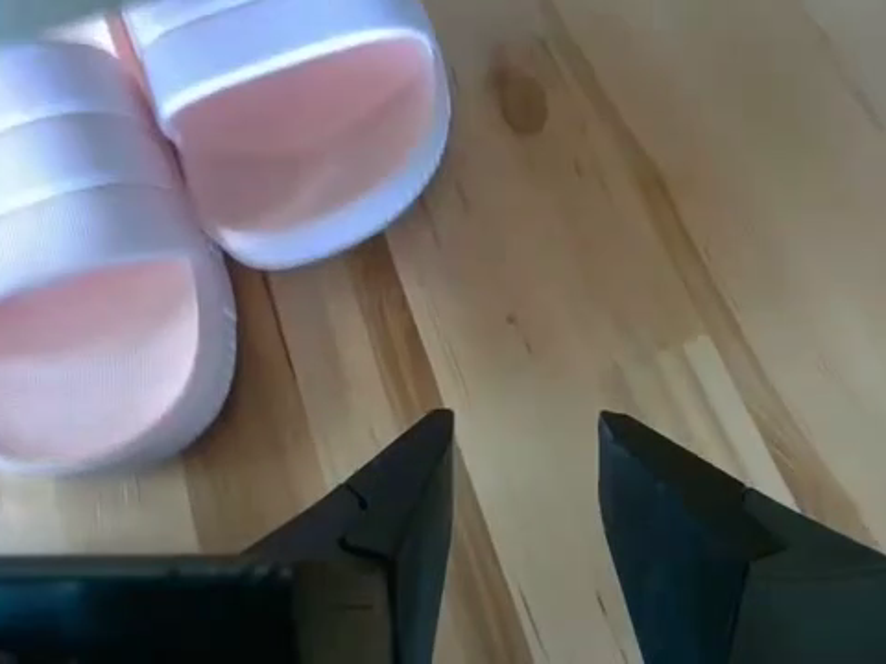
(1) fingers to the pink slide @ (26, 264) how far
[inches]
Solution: 5.7 inches
